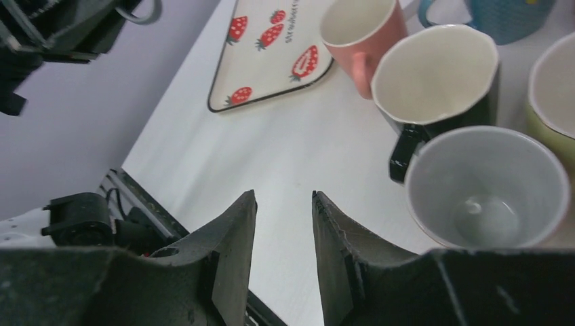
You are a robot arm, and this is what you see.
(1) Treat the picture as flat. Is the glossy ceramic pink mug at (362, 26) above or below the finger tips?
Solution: Above.
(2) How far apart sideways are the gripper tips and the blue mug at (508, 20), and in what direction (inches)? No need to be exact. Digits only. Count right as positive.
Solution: +8
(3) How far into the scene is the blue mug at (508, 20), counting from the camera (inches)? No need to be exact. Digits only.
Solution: 10
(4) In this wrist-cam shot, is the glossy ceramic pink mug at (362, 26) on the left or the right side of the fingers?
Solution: right
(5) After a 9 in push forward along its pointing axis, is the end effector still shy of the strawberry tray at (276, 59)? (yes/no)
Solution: Yes.
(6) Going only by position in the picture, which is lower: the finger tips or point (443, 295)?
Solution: Point (443, 295).
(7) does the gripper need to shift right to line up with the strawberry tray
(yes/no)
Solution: No.
